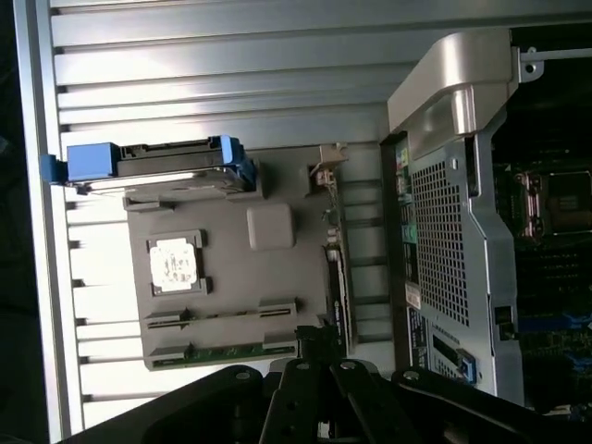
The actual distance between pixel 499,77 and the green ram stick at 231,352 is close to 31.0 cm.
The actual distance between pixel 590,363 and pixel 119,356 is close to 47.0 cm.
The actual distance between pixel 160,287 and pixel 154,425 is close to 29.2 cm.
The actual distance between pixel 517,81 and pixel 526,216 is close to 19.3 cm.
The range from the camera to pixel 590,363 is 35.2 cm.
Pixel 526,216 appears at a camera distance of 35.4 cm.
